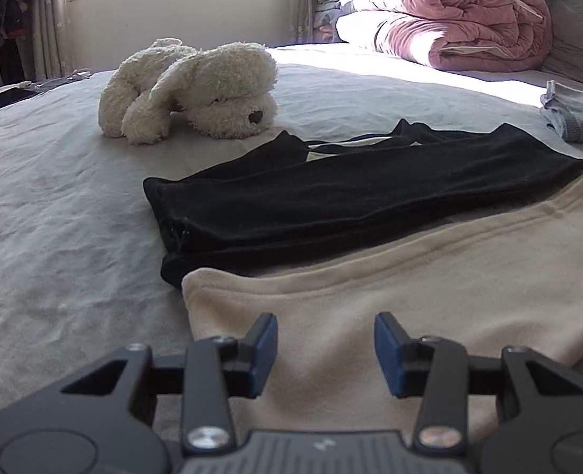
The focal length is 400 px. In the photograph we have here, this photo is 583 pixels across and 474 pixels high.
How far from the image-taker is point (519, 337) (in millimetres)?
166

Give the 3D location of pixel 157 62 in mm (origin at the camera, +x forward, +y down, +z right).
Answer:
(492, -239, -190)

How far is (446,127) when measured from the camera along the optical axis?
0.478 m

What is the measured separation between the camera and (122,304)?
20.8 cm

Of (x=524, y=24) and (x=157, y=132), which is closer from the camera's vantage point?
(x=157, y=132)

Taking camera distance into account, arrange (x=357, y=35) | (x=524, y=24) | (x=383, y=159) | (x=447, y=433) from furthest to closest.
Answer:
1. (x=357, y=35)
2. (x=524, y=24)
3. (x=383, y=159)
4. (x=447, y=433)

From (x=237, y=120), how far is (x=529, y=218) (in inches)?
12.86

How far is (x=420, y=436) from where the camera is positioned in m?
0.060

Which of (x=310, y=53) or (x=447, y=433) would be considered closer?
(x=447, y=433)

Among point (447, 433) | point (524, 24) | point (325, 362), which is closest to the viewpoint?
point (447, 433)

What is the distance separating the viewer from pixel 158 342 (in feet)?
0.607

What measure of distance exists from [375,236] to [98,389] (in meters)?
0.197

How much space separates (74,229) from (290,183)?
176 millimetres

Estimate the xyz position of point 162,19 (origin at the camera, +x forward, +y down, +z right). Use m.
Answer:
(2.096, -1.324, -0.824)

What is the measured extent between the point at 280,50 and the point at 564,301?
132.4 centimetres

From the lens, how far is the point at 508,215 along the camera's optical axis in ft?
0.846

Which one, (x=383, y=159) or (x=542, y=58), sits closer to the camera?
(x=383, y=159)

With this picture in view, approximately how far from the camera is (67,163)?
0.415 meters

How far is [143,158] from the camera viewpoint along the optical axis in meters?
0.402

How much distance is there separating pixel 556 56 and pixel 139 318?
133.6 centimetres

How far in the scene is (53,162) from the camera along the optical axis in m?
0.422

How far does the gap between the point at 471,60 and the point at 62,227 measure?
1.036m

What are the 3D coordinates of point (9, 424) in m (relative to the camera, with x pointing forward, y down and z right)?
(0.055, 0.036, -0.055)
